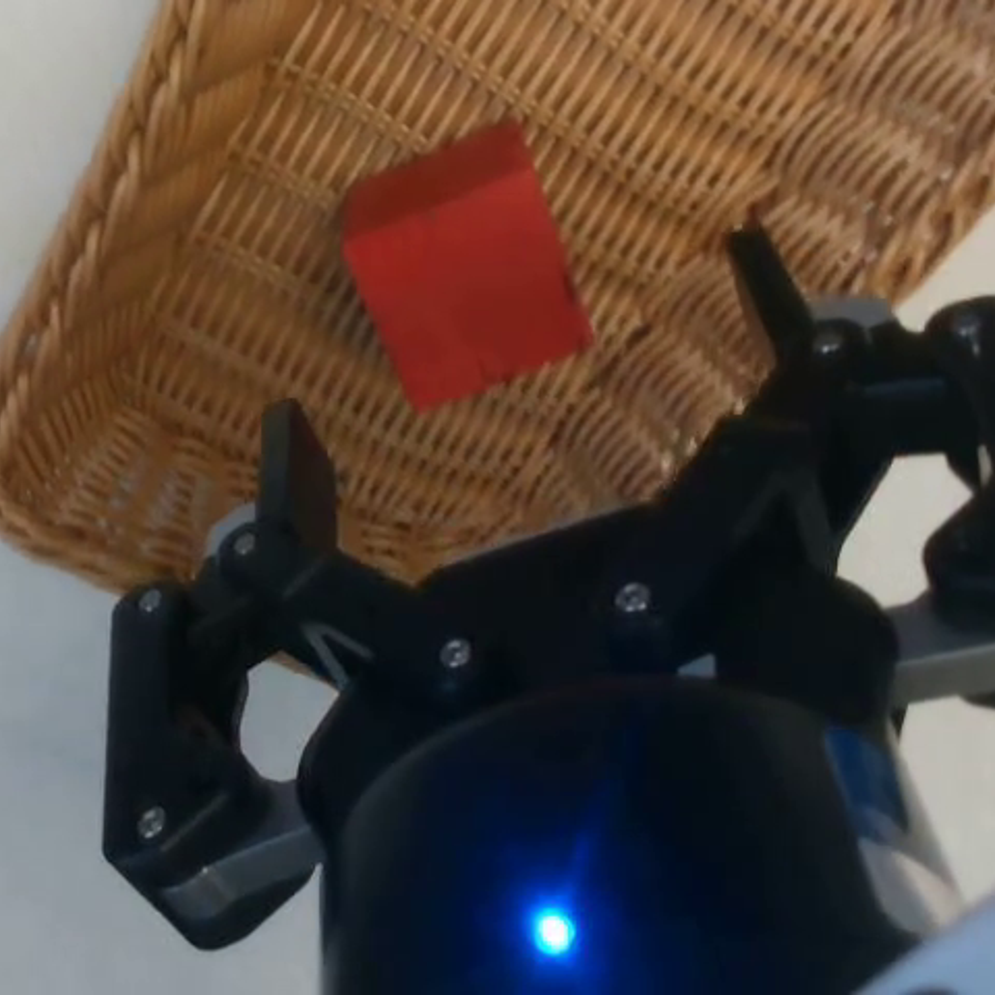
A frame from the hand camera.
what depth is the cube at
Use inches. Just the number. 11.9
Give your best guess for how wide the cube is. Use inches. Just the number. 1.9
